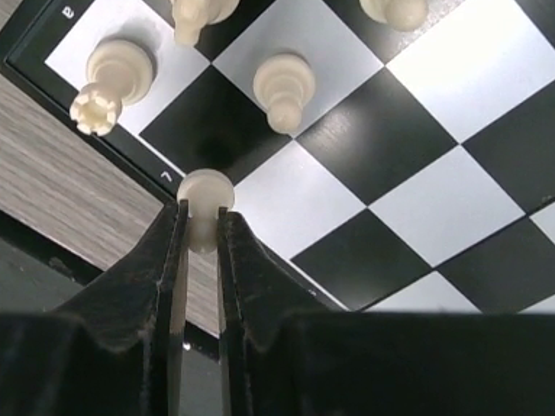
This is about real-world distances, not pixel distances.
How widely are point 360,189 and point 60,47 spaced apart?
0.305 ft

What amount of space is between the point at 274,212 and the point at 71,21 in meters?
0.080

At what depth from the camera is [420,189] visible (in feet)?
0.549

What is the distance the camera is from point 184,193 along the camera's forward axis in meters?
0.153

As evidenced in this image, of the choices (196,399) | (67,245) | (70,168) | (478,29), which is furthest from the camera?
(196,399)

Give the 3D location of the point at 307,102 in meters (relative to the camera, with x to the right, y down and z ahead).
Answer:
(0.008, -0.027, 0.146)

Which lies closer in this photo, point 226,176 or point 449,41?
point 449,41

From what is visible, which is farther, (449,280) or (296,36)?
(449,280)

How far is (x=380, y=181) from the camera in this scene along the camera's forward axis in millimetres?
166

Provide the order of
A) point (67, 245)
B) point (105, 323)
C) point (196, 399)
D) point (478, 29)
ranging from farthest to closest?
point (196, 399), point (67, 245), point (478, 29), point (105, 323)

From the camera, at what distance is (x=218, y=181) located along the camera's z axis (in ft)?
0.504

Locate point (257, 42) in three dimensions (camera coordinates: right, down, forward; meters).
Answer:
(-0.005, -0.042, 0.142)

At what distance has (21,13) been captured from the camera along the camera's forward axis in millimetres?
139

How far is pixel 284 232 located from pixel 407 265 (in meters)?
0.040

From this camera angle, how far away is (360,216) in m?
0.174

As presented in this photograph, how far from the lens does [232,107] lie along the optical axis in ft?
0.503

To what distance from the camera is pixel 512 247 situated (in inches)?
7.04

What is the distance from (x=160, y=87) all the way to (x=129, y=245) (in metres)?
0.076

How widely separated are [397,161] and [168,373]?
9.4 centimetres

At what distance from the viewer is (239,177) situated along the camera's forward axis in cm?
16.7

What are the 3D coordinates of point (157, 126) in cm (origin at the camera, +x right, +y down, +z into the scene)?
(-3.4, -2.3, 15.7)

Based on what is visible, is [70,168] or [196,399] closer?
[70,168]

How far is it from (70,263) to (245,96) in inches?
4.24
